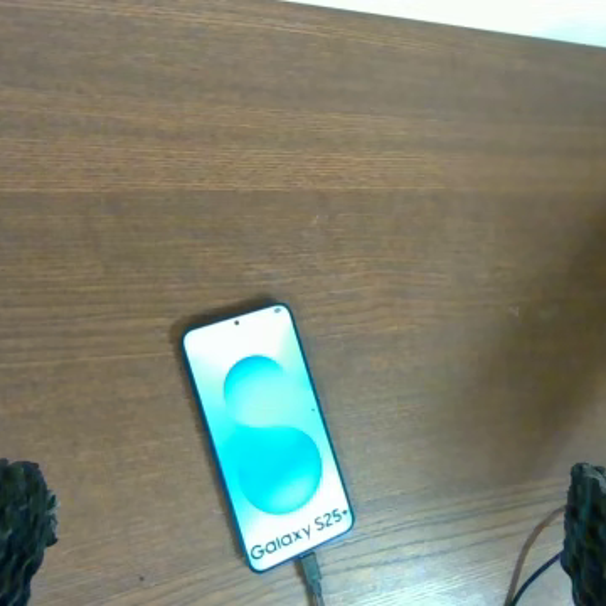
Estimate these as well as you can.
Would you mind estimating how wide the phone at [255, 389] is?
7.4 centimeters
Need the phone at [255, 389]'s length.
15.6 centimeters
